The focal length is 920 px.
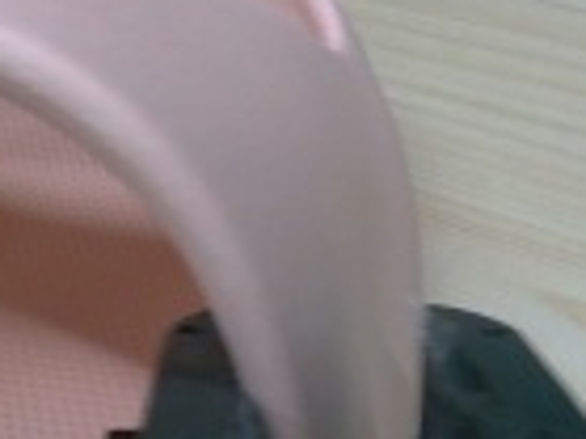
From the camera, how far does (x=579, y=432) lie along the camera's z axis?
0.07m

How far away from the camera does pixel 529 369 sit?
0.09m

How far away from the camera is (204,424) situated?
2.97 inches

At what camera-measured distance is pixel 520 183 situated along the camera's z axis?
18.9 cm

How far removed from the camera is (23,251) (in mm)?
166

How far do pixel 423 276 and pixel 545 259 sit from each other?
2.3 centimetres

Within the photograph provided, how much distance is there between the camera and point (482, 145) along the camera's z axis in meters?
0.20

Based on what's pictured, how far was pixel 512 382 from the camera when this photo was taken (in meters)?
0.08

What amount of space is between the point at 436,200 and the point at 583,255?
0.03 metres

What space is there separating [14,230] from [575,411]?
0.387 ft

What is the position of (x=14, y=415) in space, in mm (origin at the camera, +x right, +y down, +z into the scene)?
(-45, 31, 143)

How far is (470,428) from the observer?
0.08 metres

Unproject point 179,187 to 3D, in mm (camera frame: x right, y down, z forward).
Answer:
(-10, -3, 79)

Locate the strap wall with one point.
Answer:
[356,238]
